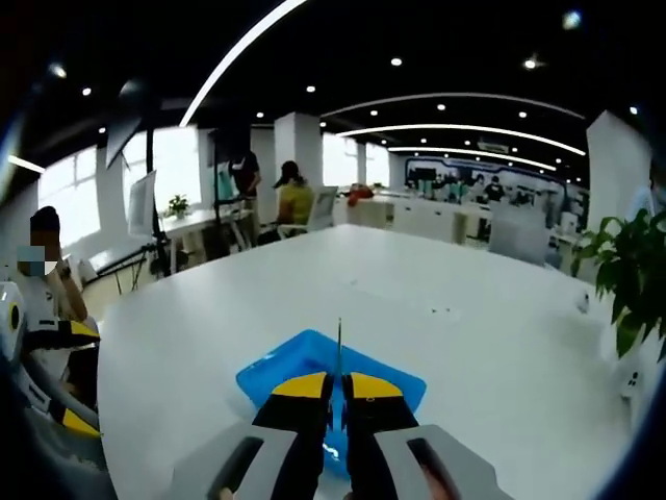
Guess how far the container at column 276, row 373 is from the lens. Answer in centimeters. About 24.3 cm
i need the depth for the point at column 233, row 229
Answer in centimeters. About 214.9 cm
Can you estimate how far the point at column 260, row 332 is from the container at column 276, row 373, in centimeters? About 12.8 cm
